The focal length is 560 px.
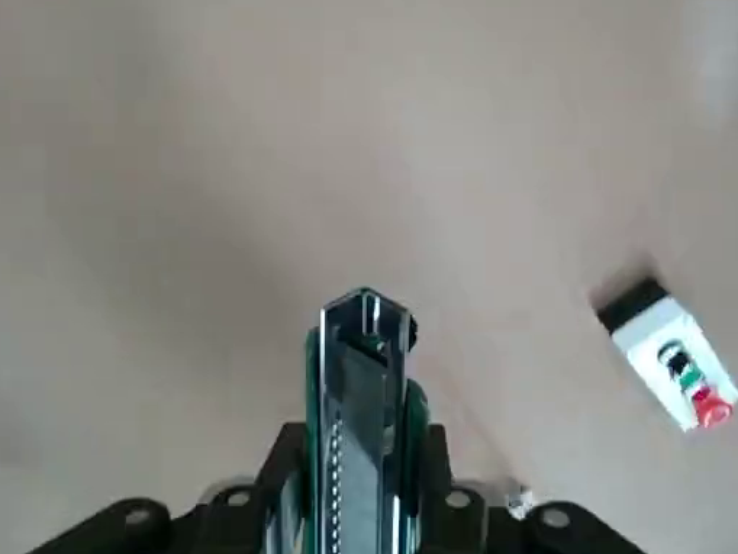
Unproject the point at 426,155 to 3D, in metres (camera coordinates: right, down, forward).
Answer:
(0.048, -0.100, 0.463)

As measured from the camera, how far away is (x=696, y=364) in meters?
0.54

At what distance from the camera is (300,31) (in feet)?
1.32

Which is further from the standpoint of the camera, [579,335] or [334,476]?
[579,335]

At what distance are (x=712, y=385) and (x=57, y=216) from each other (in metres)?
0.62

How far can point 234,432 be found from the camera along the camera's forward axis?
602 mm

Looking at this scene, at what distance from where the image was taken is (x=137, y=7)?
38.2 cm

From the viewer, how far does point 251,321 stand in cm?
52.9

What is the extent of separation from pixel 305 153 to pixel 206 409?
291 millimetres

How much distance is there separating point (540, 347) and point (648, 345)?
108 millimetres

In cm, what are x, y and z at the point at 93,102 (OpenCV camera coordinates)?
(-19.8, -12.6, 41.0)

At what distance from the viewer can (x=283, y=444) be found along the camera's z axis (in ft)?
0.45

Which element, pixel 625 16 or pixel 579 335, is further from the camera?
pixel 579 335

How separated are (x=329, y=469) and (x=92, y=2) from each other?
0.37 m

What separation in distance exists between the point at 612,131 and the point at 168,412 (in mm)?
498

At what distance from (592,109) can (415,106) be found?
0.15m

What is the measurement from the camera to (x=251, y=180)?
0.46m

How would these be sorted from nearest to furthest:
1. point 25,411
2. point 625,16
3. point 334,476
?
point 334,476 < point 625,16 < point 25,411

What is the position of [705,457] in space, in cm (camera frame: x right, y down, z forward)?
(45.9, 24.7, 74.4)

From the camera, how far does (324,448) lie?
0.14 metres

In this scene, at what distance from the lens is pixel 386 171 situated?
0.47 m

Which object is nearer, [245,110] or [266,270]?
[245,110]

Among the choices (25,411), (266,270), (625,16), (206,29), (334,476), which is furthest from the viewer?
(25,411)
